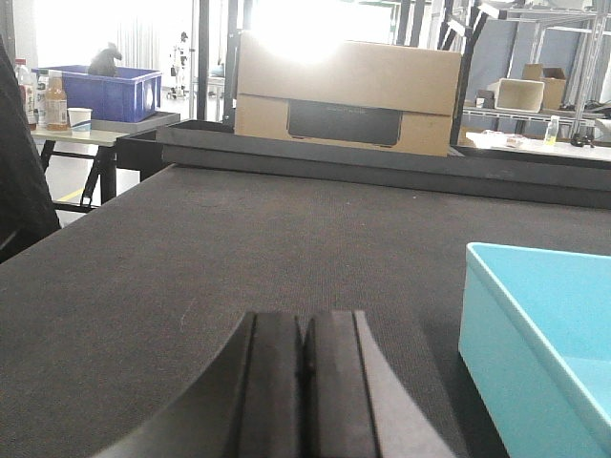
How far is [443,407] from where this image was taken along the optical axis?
35.3 centimetres

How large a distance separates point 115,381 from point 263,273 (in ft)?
0.76

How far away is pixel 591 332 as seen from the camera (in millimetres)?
428

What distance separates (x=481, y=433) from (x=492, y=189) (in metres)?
0.82

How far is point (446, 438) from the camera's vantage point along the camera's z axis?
1.060ft

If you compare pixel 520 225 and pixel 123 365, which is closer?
pixel 123 365

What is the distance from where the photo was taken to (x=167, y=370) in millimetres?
364

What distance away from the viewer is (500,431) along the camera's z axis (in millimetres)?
326

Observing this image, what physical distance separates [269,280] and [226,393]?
1.506 feet

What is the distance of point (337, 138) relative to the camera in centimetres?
113.6

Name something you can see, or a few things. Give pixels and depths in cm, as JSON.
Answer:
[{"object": "bottle", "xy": [55, 100], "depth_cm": 167.8}, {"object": "worktop", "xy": [94, 136], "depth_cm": 162.1}, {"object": "cup", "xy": [79, 118], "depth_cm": 169.9}, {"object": "brown cardboard box", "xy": [348, 91], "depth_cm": 108.8}, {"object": "dark blue crate", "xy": [99, 93], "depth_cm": 178.9}]

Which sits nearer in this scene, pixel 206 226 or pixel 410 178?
pixel 206 226

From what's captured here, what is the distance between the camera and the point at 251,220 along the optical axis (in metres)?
0.74

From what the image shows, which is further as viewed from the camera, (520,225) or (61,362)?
(520,225)

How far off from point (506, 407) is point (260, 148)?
81.8 centimetres

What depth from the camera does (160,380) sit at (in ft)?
1.16

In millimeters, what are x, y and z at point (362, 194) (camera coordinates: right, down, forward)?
(139, -30, 966)

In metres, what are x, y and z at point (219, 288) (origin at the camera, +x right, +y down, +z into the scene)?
(-0.080, 0.085, 0.506)
